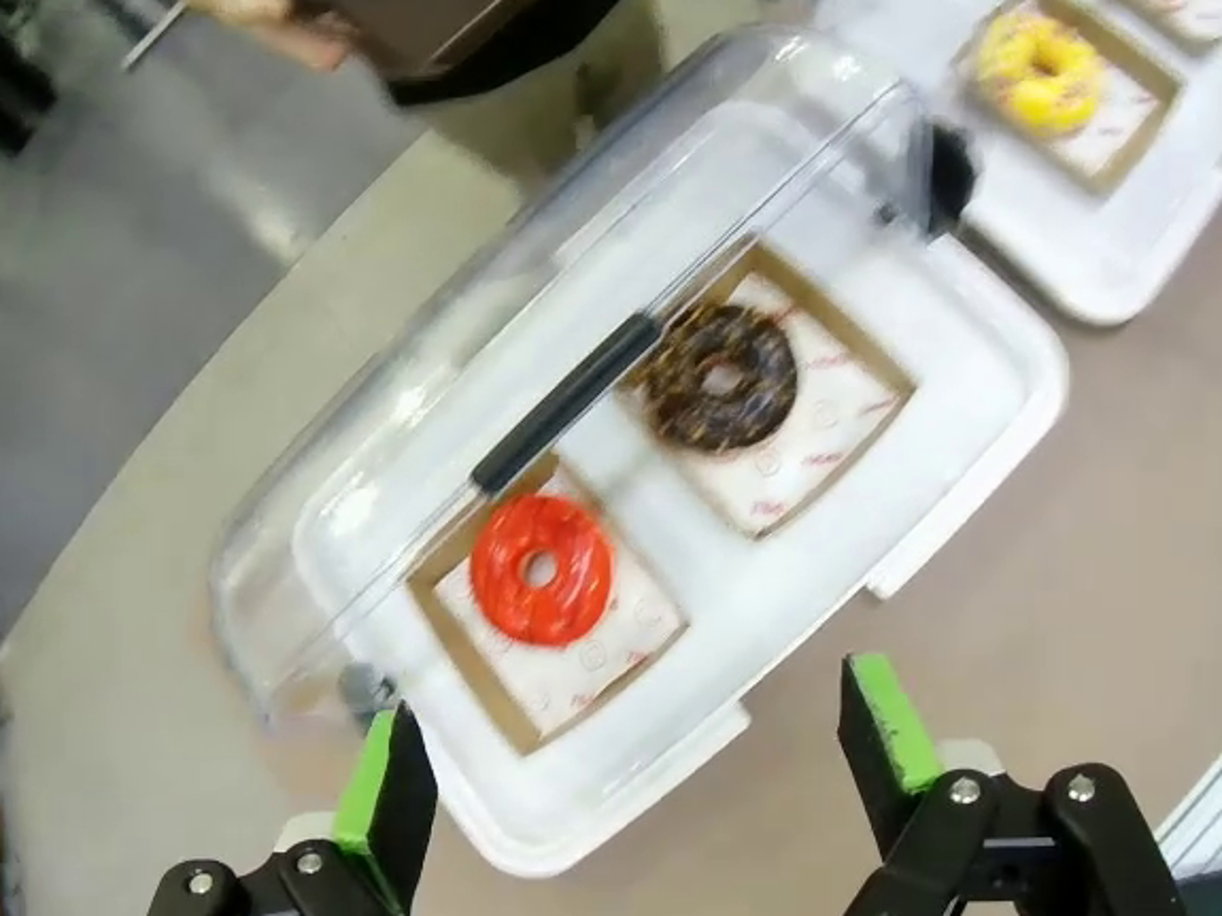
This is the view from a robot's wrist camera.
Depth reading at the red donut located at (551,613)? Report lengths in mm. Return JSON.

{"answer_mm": 441}

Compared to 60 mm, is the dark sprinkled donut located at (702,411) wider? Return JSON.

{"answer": true}

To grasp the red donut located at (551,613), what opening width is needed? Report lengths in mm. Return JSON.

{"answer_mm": 85}

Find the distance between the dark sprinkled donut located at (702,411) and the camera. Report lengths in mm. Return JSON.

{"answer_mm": 442}

